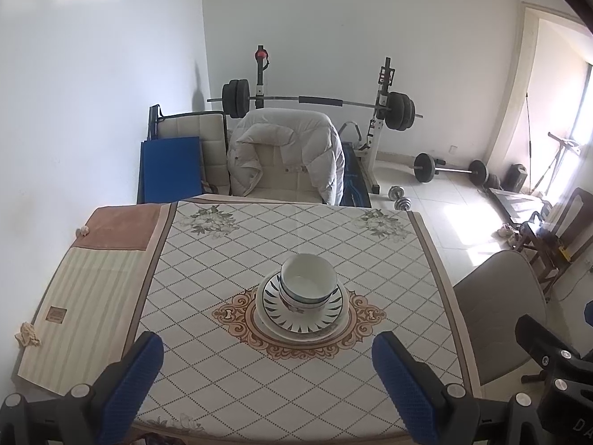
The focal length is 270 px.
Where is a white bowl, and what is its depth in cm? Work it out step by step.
Position in the image: (309, 279)
Endpoints: (280, 280), (337, 280)
Size in pixels = 337 - 280 = 57 px
Actual size: about 11.4 cm
Depth = focal length * actual size / size in pixels = 270 * 11.4 / 57 = 54.0 cm
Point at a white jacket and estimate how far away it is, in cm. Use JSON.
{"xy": [307, 138], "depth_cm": 120.3}
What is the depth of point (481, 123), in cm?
192.8
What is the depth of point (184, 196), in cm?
126.4
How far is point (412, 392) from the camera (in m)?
0.081
